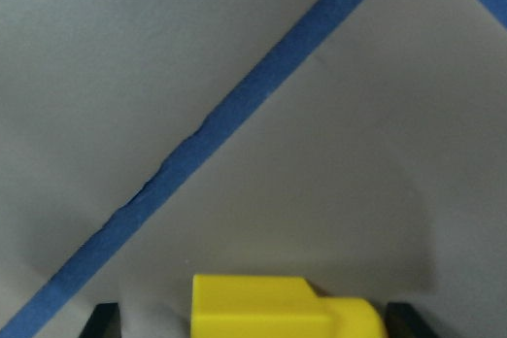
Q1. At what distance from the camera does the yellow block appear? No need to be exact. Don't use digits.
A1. Twelve centimetres

